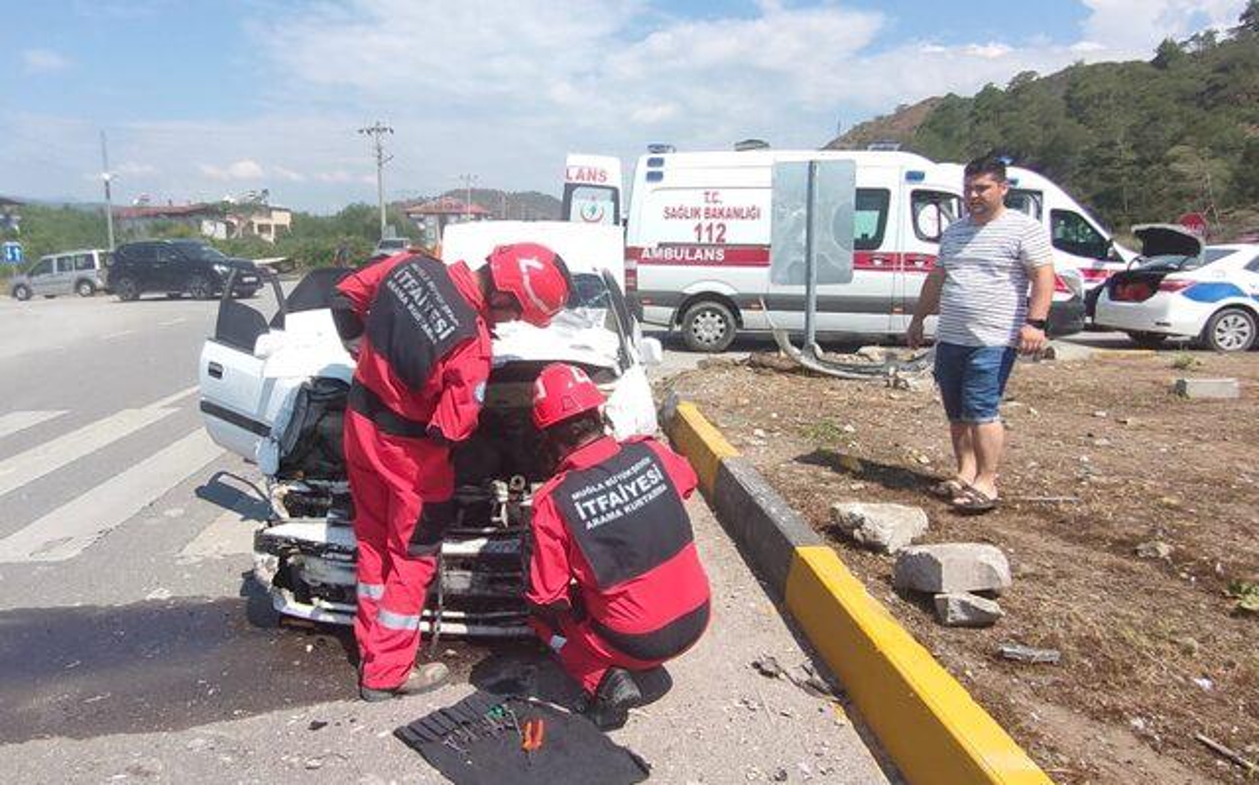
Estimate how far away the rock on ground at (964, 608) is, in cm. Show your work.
Edges: (934, 610), (1003, 610)
Actual size ≈ 26.9 cm
Apparent size = 1003 - 934 = 69 px
Focal length ≈ 900 px
Distance = focal length * actual size / apparent size = 900 * 26.9 / 69 = 350.9 cm
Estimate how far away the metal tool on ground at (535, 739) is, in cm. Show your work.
Edges: (533, 716), (533, 759)
Actual size ≈ 14.0 cm
Apparent size = 759 - 716 = 43 px
Distance = focal length * actual size / apparent size = 900 * 14.0 / 43 = 293.0 cm
